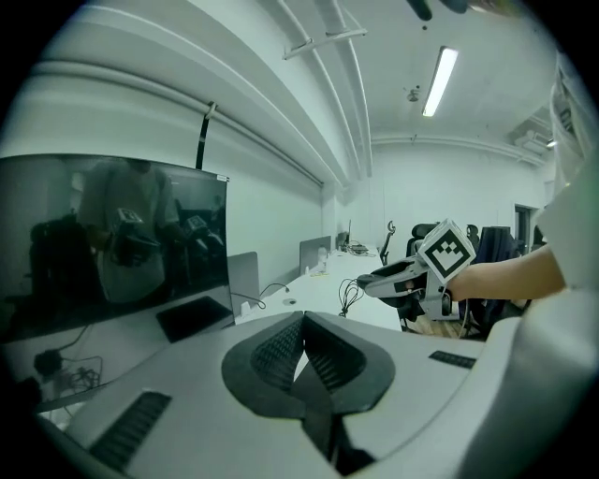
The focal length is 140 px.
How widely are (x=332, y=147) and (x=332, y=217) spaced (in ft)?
3.167

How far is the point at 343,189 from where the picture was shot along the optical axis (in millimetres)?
2699

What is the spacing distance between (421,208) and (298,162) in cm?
246.3

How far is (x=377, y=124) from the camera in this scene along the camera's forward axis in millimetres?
2139

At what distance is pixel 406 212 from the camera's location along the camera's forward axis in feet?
7.633

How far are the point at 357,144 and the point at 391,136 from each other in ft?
2.233

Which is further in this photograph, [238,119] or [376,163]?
[376,163]

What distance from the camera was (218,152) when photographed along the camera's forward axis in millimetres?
649

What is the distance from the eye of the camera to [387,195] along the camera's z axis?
245.8 cm

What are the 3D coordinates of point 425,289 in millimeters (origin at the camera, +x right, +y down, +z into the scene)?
(199, 78, 178)

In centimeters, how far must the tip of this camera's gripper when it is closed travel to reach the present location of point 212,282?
25.6

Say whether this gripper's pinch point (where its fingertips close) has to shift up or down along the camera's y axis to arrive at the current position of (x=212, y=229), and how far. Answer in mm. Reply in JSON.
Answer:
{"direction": "up", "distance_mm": 77}

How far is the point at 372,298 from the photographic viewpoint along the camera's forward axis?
0.646 m

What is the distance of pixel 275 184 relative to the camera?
3.676ft

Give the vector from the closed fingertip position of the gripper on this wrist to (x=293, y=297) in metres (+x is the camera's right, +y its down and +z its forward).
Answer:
(-0.050, 0.234, 0.584)

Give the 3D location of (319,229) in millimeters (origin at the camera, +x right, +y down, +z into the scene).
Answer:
(264, -168, 2059)

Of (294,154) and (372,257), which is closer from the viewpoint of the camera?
(294,154)

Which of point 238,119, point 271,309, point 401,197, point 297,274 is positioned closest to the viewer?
point 271,309

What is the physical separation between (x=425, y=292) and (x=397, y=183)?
2990 mm

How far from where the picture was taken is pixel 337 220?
2.172 meters

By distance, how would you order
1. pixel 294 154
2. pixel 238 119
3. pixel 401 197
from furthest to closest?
pixel 401 197 > pixel 294 154 > pixel 238 119

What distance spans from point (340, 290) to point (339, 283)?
0.097m

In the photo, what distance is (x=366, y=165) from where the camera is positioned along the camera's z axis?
5.936 feet

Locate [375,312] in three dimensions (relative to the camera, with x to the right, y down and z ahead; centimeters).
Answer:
(31.7, 30.4, 52.9)

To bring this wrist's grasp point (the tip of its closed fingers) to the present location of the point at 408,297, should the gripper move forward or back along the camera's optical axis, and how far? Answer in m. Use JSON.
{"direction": "forward", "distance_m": 0.110}

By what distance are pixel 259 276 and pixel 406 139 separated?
10.841 feet
